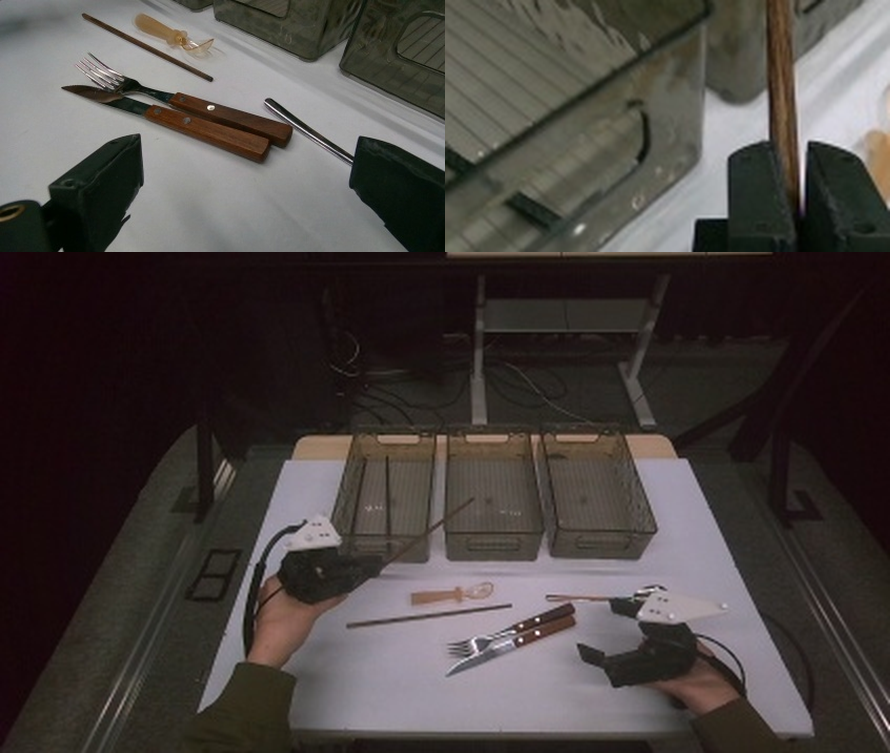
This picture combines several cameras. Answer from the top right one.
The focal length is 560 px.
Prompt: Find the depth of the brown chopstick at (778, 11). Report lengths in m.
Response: approx. 0.140 m

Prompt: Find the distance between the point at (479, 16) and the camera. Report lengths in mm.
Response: approx. 298 mm

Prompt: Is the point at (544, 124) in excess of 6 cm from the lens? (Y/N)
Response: Y

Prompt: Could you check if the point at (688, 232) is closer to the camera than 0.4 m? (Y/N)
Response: Y

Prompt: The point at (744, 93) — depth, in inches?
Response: approx. 9.8 in

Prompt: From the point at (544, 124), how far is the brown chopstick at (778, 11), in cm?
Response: approx. 6.6 cm

